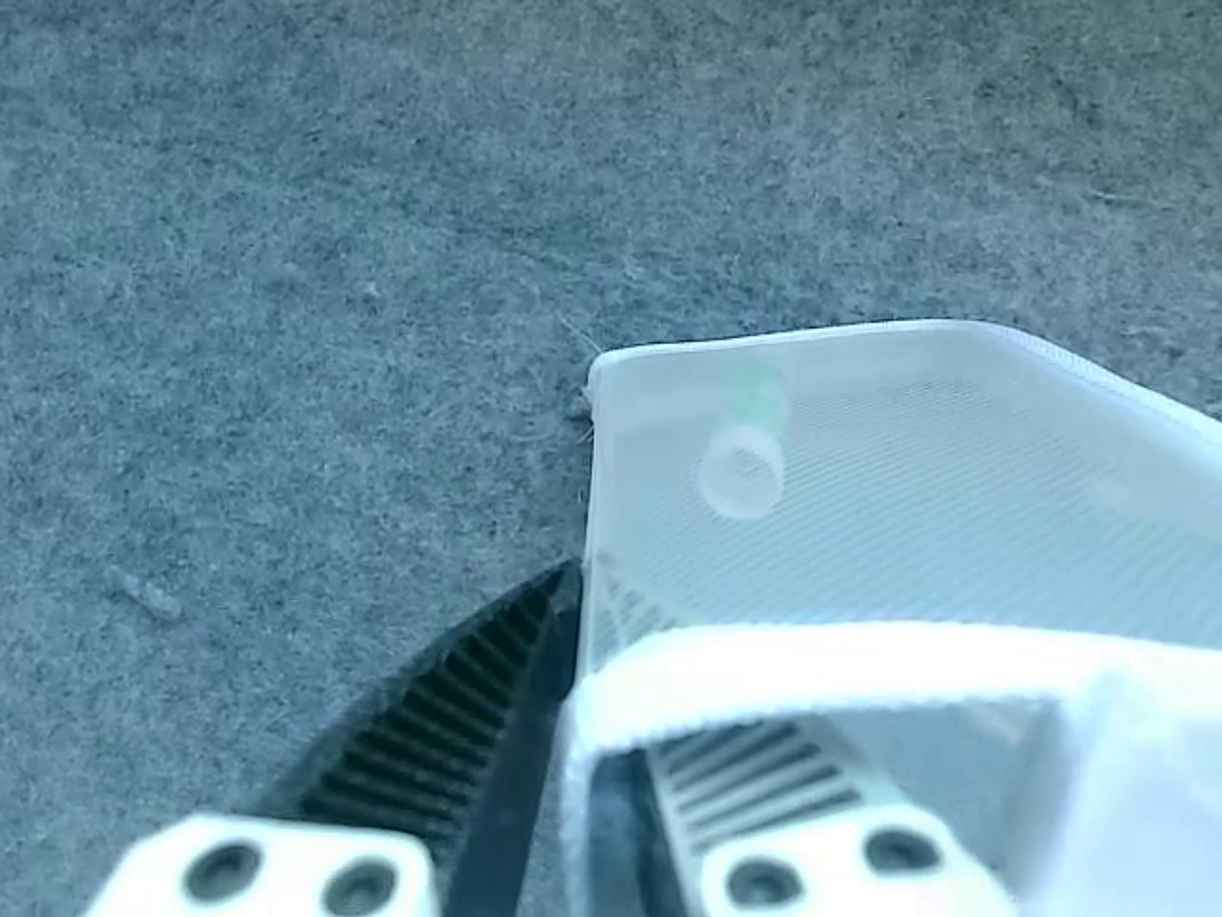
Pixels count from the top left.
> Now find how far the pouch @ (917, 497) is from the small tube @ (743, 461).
0.049 m
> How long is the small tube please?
0.044 m
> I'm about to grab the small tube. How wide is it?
0.020 m
